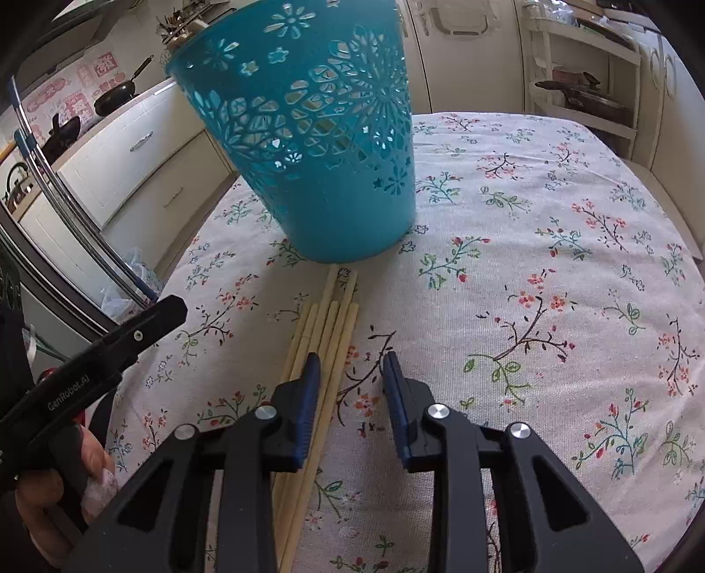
(1) Is the gap between the camera and point (311, 190) smaller than 3.9 in? Format: JSON
Solution: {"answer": false}
(2) What's the range from the camera to the floral cloth at (551, 229) in inches? Format: JSON
Solution: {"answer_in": 5.8}
(3) Is point (440, 396) more remote from the camera than point (168, 278)? Format: JSON
Solution: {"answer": false}
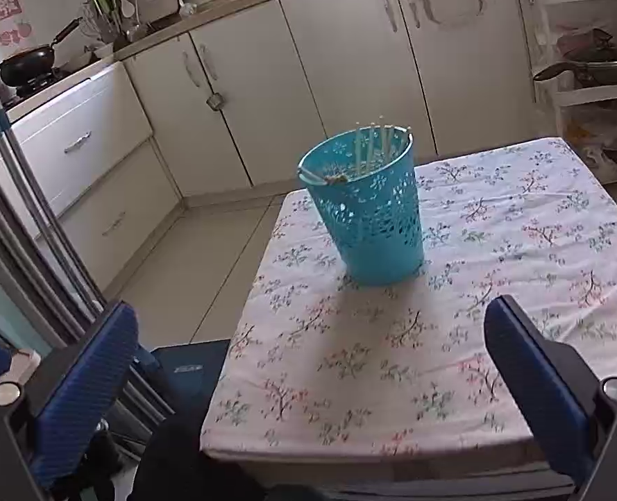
(4) Is the gap between the camera and the rolling rack at (613, 92) smaller than 60 in? Format: JSON
Solution: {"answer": true}
(5) What's the range from the camera to the floral cloth at (451, 345) in inches? Format: JSON
Solution: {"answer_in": 16.0}
(6) Is the turquoise perforated plastic cup at (368, 204) more remote from the camera than point (505, 72)? Format: JSON
Solution: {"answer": false}
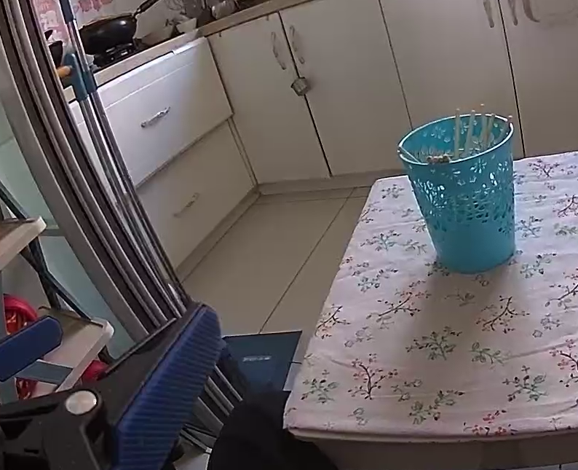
(7) Is the gap between the camera and point (176, 94) smaller than 30 in? Format: JSON
Solution: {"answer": false}
(8) What's the range from the camera to the chopsticks at (458, 134) in inches? Format: JSON
Solution: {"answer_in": 20.1}
(9) Is point (480, 223) more remote from the camera than point (331, 37)? Format: JSON
Solution: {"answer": false}
